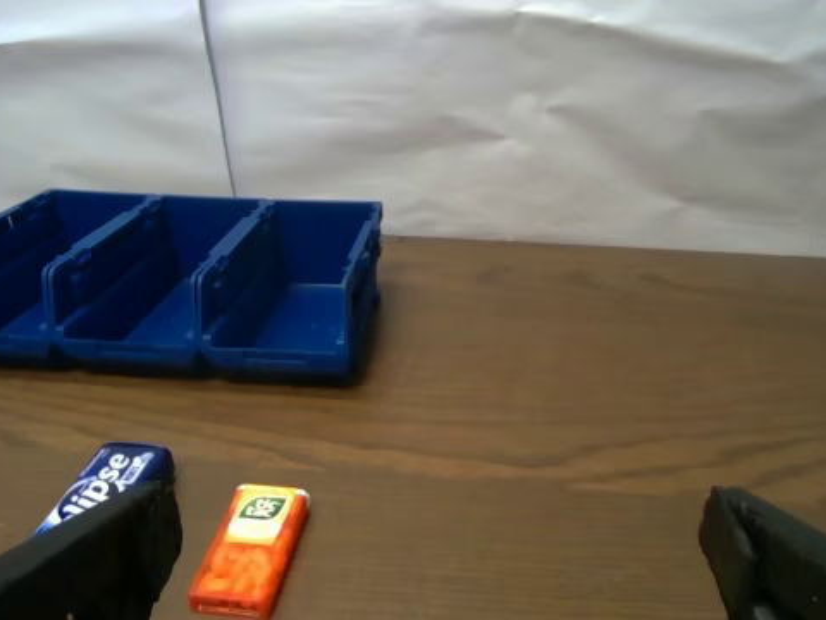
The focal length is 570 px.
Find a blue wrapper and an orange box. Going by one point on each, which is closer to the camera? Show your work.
Blue wrapper: at (126, 464), depth ≈ 29.3 cm
Orange box: at (236, 584), depth ≈ 24.7 cm
Comparison: 24.7 < 29.3
Answer: orange box
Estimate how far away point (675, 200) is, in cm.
57.2
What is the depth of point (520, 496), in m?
0.312
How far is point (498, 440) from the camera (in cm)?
35.1
